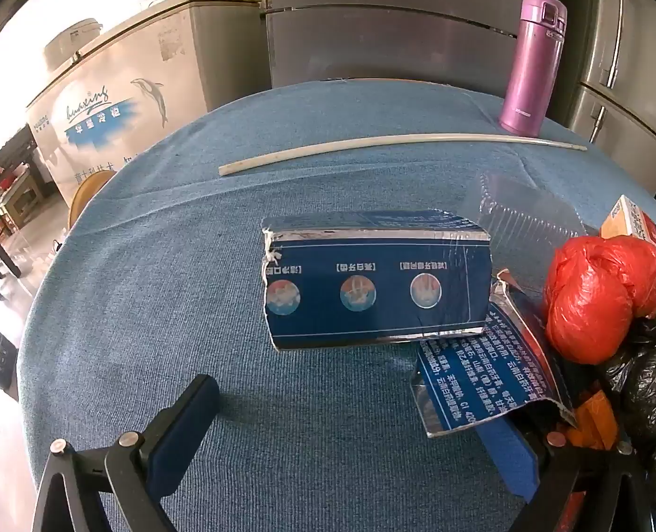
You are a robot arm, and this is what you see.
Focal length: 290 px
### Is point (121,147) located more distant from the camera compared to point (172,357)? Answer yes or no.
Yes

### Along the viewing direction, how far away is point (148,312)?
Estimated at 15.9 cm.

### does the camera sit more than 40 cm from point (205,299)
Answer yes or no.
No

### does point (134,285) sit further than 12 cm away from the lens
Answer yes or no.
Yes

### Okay, point (122,275) versus point (248,91): which one's closer to the camera?
Going with point (122,275).

